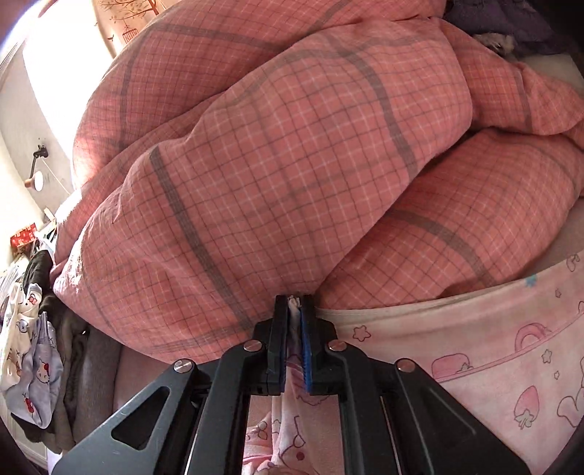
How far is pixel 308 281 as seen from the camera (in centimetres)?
12.0

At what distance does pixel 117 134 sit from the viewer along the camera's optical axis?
17.2cm

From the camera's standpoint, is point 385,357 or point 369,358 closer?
point 369,358

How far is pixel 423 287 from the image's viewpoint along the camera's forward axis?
0.340 feet

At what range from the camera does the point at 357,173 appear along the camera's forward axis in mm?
102

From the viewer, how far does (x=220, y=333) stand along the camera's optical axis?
122 millimetres

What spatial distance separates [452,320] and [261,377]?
9.5cm

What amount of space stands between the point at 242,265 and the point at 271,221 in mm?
29

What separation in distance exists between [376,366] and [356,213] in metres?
0.072

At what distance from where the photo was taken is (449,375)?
71mm

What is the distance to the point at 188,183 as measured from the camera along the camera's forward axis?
3.99 inches

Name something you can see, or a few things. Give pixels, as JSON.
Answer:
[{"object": "bulky pink plaid duvet", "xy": [274, 164]}, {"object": "pants", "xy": [474, 350]}]

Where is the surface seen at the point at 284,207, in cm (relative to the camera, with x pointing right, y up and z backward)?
(-0.3, 1.8, -10.9)

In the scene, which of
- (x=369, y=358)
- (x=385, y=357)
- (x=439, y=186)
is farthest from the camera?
(x=439, y=186)

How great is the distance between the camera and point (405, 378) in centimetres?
5.7

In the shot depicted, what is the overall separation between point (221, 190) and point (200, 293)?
5.9cm

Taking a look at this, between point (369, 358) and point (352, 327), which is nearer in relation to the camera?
point (369, 358)

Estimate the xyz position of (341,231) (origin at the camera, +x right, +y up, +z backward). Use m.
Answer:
(0.026, 0.007, -0.113)
